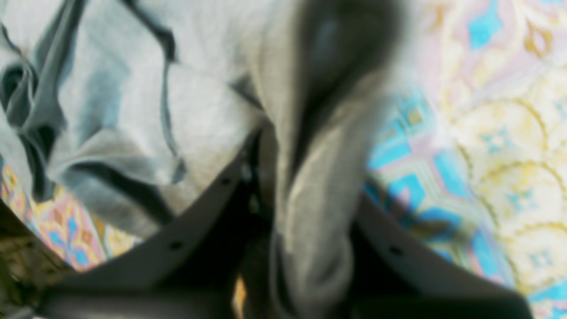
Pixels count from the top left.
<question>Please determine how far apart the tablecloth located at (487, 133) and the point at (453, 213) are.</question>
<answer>3.8 cm</answer>
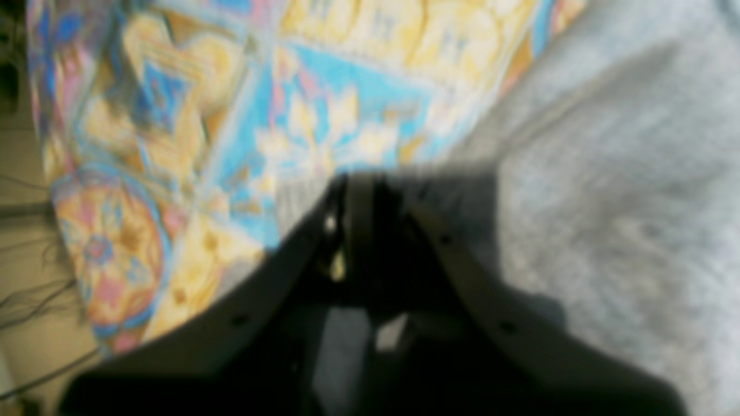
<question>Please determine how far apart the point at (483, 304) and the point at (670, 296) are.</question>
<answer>7.7 cm</answer>
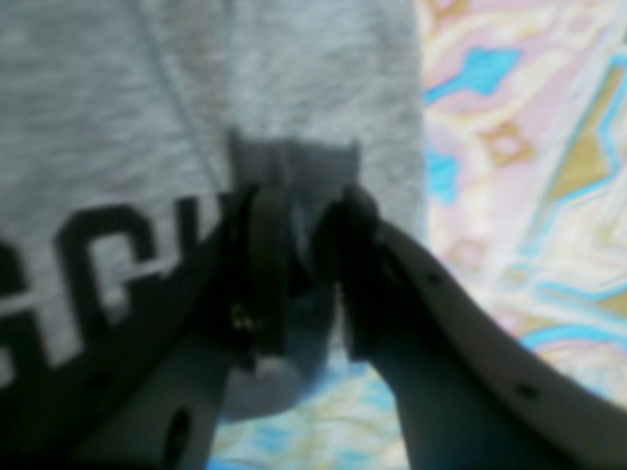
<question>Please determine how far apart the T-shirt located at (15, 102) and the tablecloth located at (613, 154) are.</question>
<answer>15.1 cm</answer>
